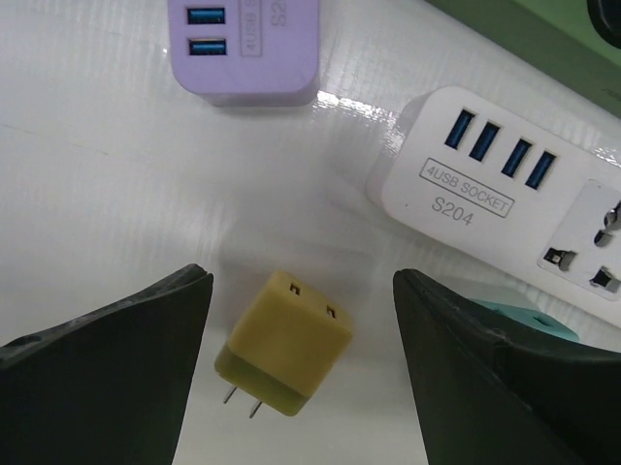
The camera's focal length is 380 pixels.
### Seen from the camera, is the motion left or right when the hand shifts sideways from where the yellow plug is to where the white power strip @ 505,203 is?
right

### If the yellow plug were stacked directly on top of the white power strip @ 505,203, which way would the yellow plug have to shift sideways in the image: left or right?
right

